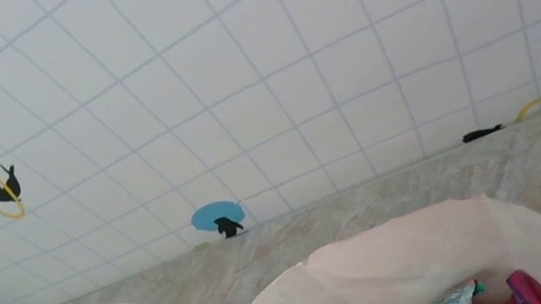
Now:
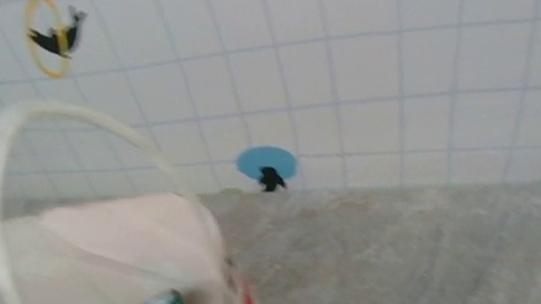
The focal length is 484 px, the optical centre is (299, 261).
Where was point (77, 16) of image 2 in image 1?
[8, 170]
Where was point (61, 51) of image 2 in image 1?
[13, 197]
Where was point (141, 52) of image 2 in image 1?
[70, 175]
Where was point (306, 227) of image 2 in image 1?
[264, 265]
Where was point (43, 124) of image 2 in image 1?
[30, 252]
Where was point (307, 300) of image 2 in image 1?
out of view
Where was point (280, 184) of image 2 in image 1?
[238, 226]
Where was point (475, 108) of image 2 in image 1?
[363, 110]
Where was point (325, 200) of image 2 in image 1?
[275, 231]
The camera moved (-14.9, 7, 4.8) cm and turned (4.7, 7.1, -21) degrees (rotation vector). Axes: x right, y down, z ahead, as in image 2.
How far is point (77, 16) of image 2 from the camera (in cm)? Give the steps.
Match in image 1: (8, 170)
Lens distortion: small
Without the rotation = (8, 170) rotated by (-4.7, -7.1, 21) degrees = (-22, 89)
Shift in x = -22 - 77 = -99 px
Pixels from centre = -22 - 299 = -321 px
Depth = (focal length · move right - pixels from centre · move ahead) / shift = (484 · (-14.9) - (-321) · 4.8) / (-99) = (-7211.6 - (-1540.8)) / (-99) = -5670.8 / (-99) = 57.3 cm
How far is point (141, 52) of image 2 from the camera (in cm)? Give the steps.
Match in image 1: (70, 175)
Lens distortion: small
Without the rotation = (70, 175) rotated by (-4.7, -7.1, 21) degrees = (41, 120)
Shift in x = 41 - 141 = -100 px
Pixels from centre = 41 - 299 = -258 px
Depth = (focal length · move right - pixels from centre · move ahead) / shift = (484 · (-14.9) - (-258) · 4.8) / (-100) = (-7211.6 - (-1238.4)) / (-100) = -5973.2 / (-100) = 59.7 cm
